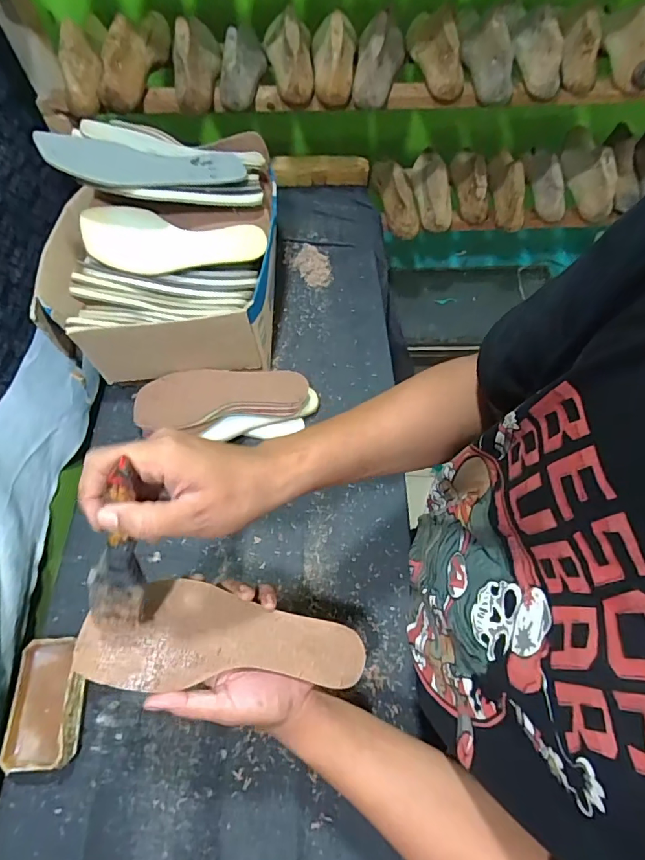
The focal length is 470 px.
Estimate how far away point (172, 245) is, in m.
0.662
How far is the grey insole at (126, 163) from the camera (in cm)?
62.3
